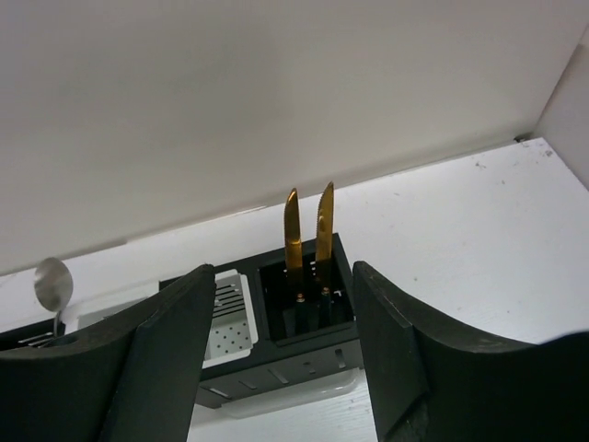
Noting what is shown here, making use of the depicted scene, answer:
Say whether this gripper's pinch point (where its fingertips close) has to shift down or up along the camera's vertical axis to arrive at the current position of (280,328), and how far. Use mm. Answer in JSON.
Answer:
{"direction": "down", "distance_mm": 81}

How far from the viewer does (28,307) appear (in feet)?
1.731

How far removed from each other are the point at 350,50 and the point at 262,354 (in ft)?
1.050

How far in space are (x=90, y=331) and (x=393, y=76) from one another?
1.412 feet

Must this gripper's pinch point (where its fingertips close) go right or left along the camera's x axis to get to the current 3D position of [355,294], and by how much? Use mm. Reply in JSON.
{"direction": "right", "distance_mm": 28}

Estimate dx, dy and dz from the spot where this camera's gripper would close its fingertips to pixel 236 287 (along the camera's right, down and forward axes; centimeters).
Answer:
(-5.6, 4.6, 21.9)

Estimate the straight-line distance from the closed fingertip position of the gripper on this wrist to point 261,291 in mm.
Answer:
193

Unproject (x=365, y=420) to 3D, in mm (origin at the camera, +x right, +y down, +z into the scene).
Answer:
(73, 207, 380)

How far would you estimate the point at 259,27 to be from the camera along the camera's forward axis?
1.143 feet

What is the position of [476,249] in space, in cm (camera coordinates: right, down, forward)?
(23.1, 3.3, 46.4)

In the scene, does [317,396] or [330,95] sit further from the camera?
[330,95]

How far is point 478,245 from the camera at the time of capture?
0.466 m

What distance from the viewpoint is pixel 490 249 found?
0.461 meters

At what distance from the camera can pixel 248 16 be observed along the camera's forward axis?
338mm

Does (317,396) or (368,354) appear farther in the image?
(317,396)

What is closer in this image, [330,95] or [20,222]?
[330,95]

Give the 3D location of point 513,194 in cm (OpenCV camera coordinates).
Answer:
(30.1, -4.0, 49.8)

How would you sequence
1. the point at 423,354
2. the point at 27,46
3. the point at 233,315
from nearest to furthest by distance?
the point at 423,354 < the point at 27,46 < the point at 233,315

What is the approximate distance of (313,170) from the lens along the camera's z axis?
530 millimetres

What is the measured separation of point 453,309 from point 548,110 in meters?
0.344

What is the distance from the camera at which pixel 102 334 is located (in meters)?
0.078

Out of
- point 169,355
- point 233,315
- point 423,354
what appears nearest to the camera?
point 423,354

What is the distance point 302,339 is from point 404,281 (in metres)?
0.201

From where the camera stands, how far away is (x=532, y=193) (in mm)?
494

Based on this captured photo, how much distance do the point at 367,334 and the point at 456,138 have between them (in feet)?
1.648

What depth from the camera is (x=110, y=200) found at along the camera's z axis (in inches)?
19.28

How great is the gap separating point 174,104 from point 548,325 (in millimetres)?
481
